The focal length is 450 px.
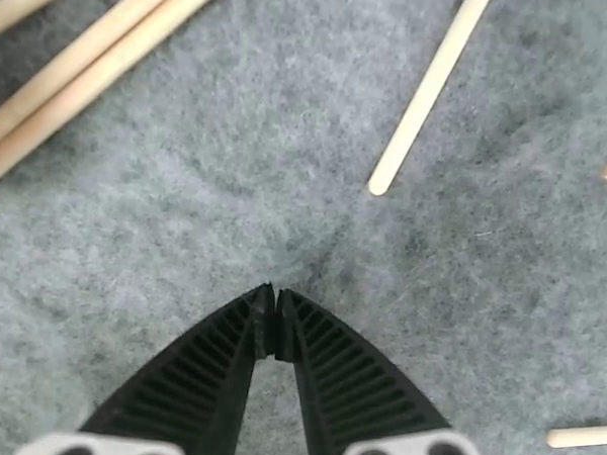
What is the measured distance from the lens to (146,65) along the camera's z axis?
115mm

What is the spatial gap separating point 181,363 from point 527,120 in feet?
0.369

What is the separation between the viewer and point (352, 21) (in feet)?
0.391

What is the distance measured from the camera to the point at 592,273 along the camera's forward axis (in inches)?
5.65

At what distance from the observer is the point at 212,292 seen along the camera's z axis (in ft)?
0.427

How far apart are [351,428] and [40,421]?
0.325 feet

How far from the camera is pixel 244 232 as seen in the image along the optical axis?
12.7 cm

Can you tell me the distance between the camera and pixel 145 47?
11.1 centimetres

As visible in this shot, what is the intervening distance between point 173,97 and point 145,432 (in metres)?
0.079

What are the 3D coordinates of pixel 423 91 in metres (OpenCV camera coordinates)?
(0.033, -0.037, 0.124)

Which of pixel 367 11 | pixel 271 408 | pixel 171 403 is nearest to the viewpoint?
pixel 171 403

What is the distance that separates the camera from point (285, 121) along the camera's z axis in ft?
0.402

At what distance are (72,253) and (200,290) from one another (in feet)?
0.115

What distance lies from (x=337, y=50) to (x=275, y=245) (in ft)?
0.181

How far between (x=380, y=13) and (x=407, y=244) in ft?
0.208

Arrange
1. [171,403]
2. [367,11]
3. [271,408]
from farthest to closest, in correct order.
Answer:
1. [271,408]
2. [367,11]
3. [171,403]

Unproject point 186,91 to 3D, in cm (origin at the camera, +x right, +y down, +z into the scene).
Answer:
(-3.0, -3.5, 11.7)

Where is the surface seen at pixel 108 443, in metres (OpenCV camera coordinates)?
(-0.031, 0.034, 0.073)

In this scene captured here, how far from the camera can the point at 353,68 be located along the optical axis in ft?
0.399

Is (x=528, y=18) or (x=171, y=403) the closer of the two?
(x=171, y=403)

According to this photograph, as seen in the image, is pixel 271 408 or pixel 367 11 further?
pixel 271 408

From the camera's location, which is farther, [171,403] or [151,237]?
[151,237]

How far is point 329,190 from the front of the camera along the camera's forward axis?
128 millimetres
